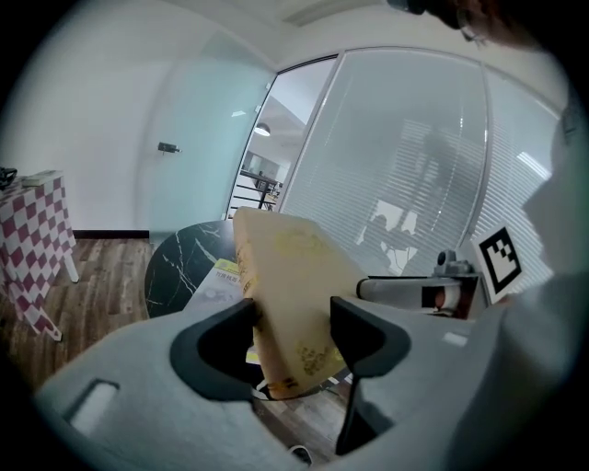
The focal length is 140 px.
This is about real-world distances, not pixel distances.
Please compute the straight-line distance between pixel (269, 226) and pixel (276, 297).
0.080 meters

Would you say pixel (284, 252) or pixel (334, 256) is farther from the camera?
Pixel (334, 256)

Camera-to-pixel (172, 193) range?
1.101 meters

